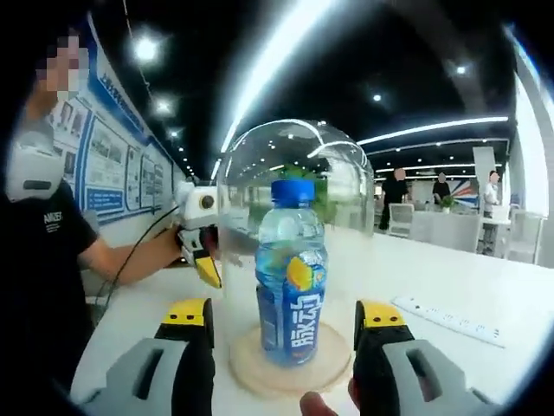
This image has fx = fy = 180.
How far is the spot at <275, 313> from me, looking through this camera, in cm? Digits only.
Answer: 15
Along the camera's viewing axis, how much farther is the spot at <166, 289> than the domed Mizone bottle near <292, 269>, in cm? Digits only.
Answer: 20
The spot at <374, 83> is how far from the domed Mizone bottle near <292, 269>, in cm? Digits only.
Answer: 307
